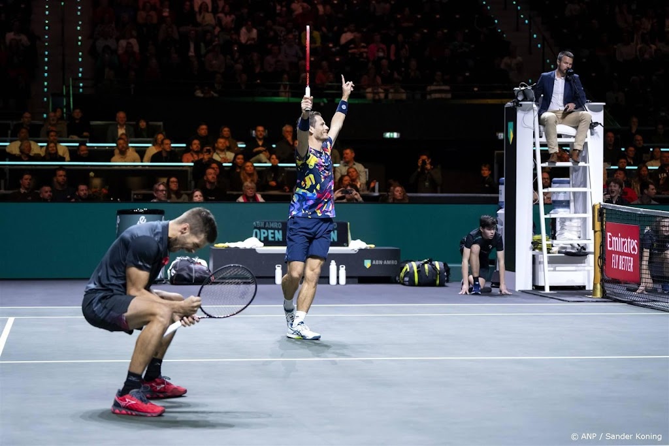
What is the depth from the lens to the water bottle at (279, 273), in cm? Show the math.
Edge pixels: (278, 264), (278, 284)
Physical size parallel to the image plane: about 32.0 cm
Size in pixels = 284 - 264 = 20 px
Focal length: about 980 px
Distance = focal length * physical size / size in pixels = 980 * 32.0 / 20 = 1568.0 cm
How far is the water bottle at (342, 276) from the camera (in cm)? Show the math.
Edge pixels: (342, 264), (342, 285)
Physical size parallel to the image plane: about 31.7 cm
Size in pixels = 285 - 264 = 21 px
Distance = focal length * physical size / size in pixels = 980 * 31.7 / 21 = 1479.3 cm
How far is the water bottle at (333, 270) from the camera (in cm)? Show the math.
Edge pixels: (333, 259), (333, 285)
Physical size parallel to the image plane: about 39.9 cm
Size in pixels = 285 - 259 = 26 px
Distance = focal length * physical size / size in pixels = 980 * 39.9 / 26 = 1503.9 cm
